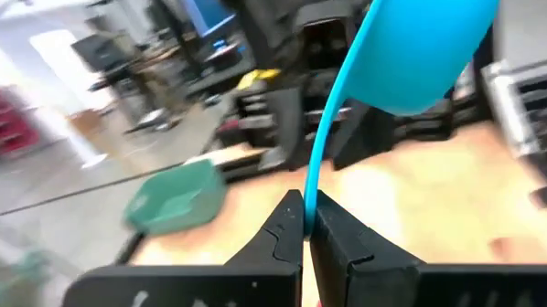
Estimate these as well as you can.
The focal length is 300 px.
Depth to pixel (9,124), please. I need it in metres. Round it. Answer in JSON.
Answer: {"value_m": 4.30}
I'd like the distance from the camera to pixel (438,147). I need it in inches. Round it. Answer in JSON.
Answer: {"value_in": 21}
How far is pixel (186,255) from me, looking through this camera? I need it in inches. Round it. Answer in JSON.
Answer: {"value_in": 22}
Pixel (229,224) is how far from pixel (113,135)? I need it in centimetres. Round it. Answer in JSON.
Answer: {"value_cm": 481}
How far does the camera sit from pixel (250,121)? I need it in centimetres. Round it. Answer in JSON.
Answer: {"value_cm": 28}
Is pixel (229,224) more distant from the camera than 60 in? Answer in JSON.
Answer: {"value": false}
